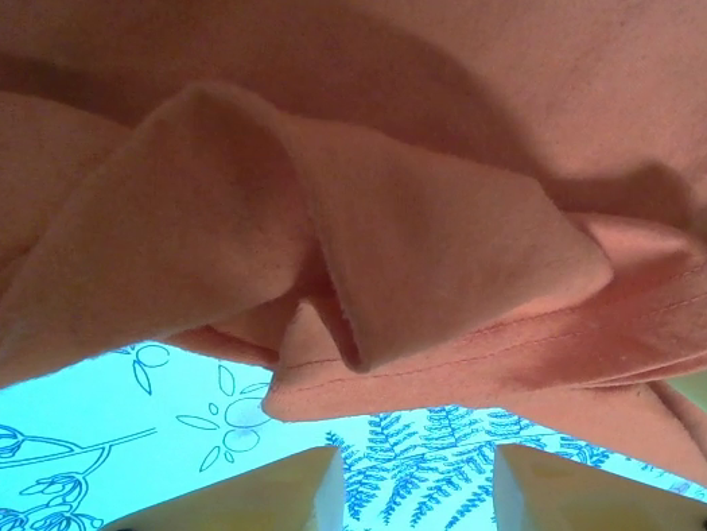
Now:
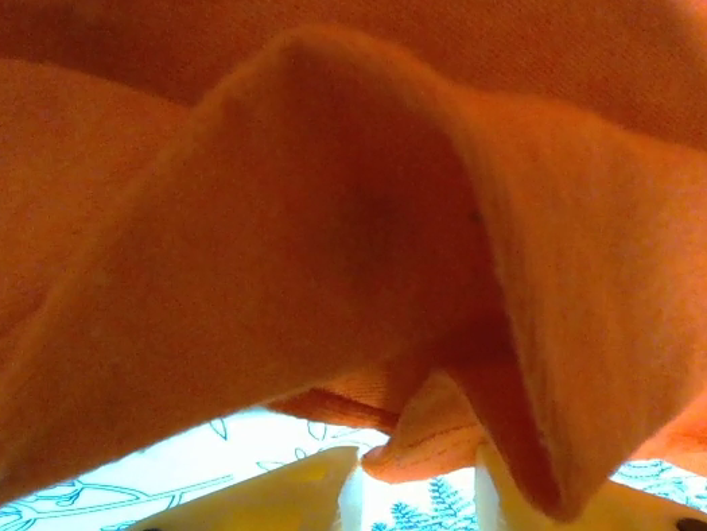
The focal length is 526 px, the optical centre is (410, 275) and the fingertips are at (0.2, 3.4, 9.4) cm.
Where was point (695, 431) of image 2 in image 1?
[520, 376]
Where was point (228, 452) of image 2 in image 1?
[151, 405]
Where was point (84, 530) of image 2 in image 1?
[21, 482]
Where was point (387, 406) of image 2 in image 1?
[271, 345]
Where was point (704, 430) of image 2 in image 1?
[527, 375]
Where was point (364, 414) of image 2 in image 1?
[256, 353]
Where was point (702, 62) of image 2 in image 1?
[490, 105]
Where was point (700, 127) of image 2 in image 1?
[496, 149]
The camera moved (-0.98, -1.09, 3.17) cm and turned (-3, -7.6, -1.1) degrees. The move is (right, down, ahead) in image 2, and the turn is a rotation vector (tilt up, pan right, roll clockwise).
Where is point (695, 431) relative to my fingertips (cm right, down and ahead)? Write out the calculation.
Same point in image 1: (520, 376)
Lens distortion: small
With the camera's turn undone = (520, 376) rotated by (3, 7.6, 1.1) degrees = (592, 354)
Shift in x = 592 - 695 = -103 px
Pixels from centre = 592 - 410 = 182 px
Depth = (focal length * move right - pixels from centre * move ahead) / shift = (526 * (-0.98) - 182 * 3.17) / (-103) = (-515.48 - 576.94) / (-103) = -1092.42 / (-103) = 10.6 cm
Right of the camera = (x - centre x) * depth / focal length = (695 - 410) * 10.6 / 526 = 5.7 cm
Down from the camera = (y - centre y) * depth / focal length = (431 - 275) * 10.6 / 526 = 3.1 cm
Offset = (right, down, depth) - fingertips = (5.7, 3.1, 10.6) - (0.2, 3.4, 9.4) = (5.5, -0.3, 1.2) cm
Would closing now pinch that exact spot? no
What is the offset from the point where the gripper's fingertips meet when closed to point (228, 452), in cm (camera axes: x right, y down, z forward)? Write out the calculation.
Same point in image 1: (151, 405)
Lens distortion: small
With the camera's turn undone = (151, 405) rotated by (3, 7.6, 1.1) degrees = (233, 366)
Shift in y = 366 - 452 = -86 px
Pixels from centre = 366 - 275 = 91 px
Depth = (focal length * move down - pixels from centre * move ahead) / shift = (526 * (-1.09) - 91 * 3.17) / (-86) = (-573.34 - 288.47) / (-86) = -861.81 / (-86) = 10.0 cm
Right of the camera = (x - centre x) * depth / focal length = (228 - 410) * 10.0 / 526 = -3.5 cm
Down from the camera = (y - centre y) * depth / focal length = (452 - 275) * 10.0 / 526 = 3.4 cm
Offset = (right, down, depth) - fingertips = (-3.5, 3.4, 10.0) - (0.2, 3.4, 9.4) = (-3.7, 0.0, 0.6) cm
Would closing now pinch that exact spot? maybe
